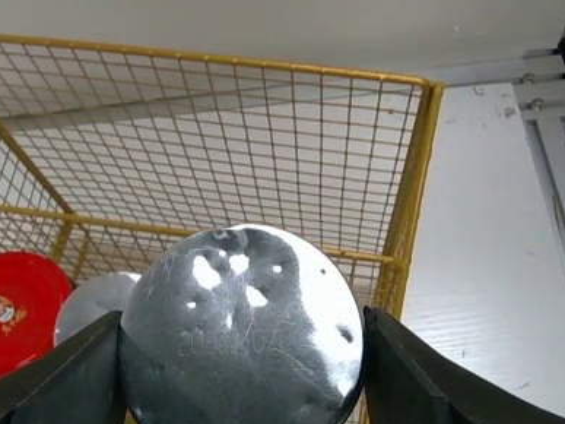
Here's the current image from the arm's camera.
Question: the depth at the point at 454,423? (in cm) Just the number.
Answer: 8

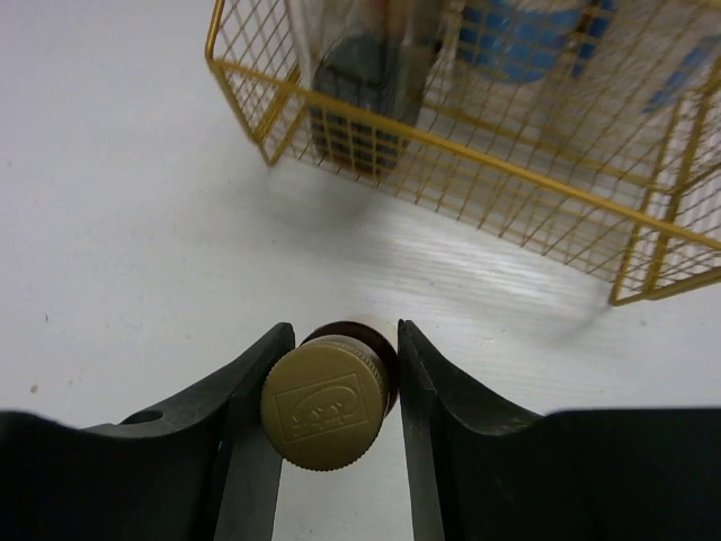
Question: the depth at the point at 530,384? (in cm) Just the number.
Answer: 28

